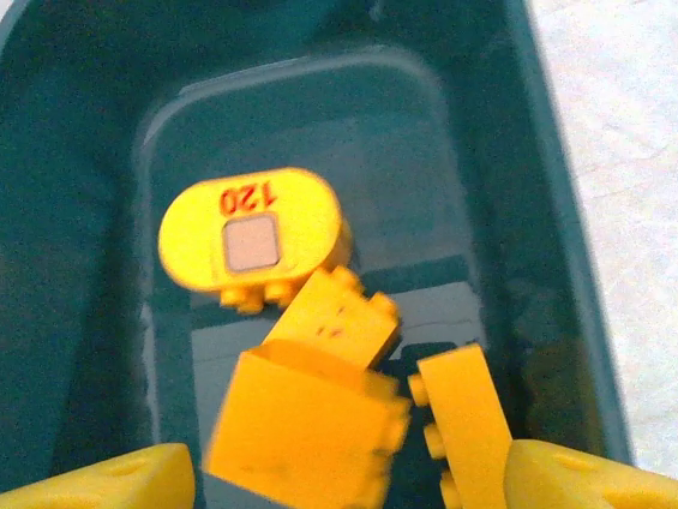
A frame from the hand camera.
Question: Hey, is the teal bin @ (x=58, y=240) more than 0.2 m away from the gripper's fingertips if you measure in a straight line? Write 1 for yes and 0 for no.
Answer: 0

Question: Straight-line distance from the fingertips of the gripper to the blurred yellow brick @ (x=304, y=438): greater than 0.05 m? Write 1 for yes and 0 for no.
Answer: 0

